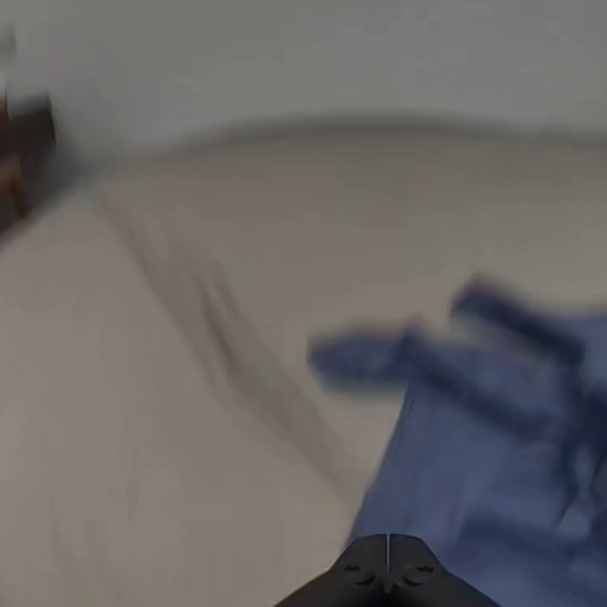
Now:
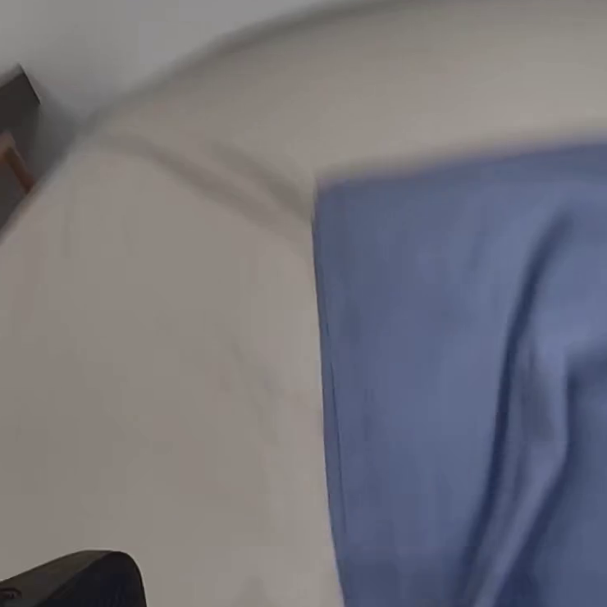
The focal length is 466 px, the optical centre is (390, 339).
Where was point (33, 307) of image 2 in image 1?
out of view
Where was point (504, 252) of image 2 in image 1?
[376, 427]
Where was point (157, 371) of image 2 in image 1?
[59, 456]
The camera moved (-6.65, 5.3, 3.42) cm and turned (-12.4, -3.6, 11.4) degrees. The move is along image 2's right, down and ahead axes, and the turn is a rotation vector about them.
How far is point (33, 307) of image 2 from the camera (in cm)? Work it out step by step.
Match in image 1: out of view, so can't triangulate
Depth ≈ 45.2 cm
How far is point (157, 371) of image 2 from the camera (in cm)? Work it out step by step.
Match in image 1: (59, 456)
Lens distortion: too large to triangulate
Depth ≈ 33.2 cm
